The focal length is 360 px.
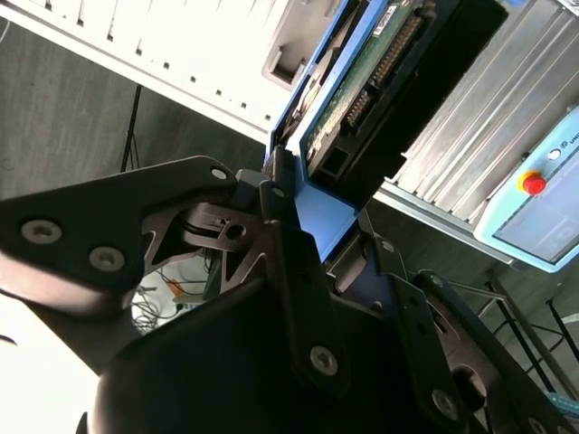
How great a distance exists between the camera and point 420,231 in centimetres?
163.5

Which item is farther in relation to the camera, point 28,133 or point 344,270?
point 28,133

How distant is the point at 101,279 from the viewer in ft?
0.214

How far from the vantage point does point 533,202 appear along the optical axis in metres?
0.575

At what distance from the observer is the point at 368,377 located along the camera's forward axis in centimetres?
7.5

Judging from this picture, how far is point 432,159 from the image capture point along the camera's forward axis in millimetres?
576

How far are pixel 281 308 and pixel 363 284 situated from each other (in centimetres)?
4.7

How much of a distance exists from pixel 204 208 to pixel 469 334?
0.279 ft

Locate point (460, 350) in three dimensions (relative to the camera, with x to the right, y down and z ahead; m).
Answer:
(0.051, 0.040, 0.105)

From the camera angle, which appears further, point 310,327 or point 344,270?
point 344,270

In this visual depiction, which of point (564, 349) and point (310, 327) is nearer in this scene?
point (310, 327)

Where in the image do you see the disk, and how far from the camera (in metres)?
(362, 86), 0.117 metres

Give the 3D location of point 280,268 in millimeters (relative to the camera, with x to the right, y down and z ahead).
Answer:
(-2, 12, 83)

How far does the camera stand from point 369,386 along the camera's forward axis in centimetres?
7.3

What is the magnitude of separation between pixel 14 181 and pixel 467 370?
6.037 ft

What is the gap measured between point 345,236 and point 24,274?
0.324ft

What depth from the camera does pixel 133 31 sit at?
47.7cm

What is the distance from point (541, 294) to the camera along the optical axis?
184.0 cm
